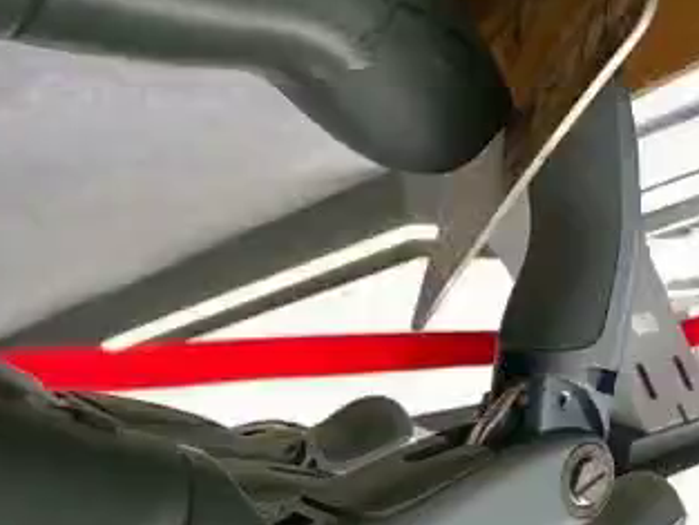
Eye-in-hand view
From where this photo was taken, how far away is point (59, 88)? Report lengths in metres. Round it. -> approximately 2.57m
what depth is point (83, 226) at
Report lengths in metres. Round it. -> approximately 3.62m
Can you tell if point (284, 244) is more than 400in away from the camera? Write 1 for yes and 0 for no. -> 0
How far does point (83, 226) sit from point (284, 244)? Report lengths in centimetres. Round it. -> approximately 70cm
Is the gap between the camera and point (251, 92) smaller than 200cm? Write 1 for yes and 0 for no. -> 0
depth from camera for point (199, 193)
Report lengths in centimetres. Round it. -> approximately 351cm
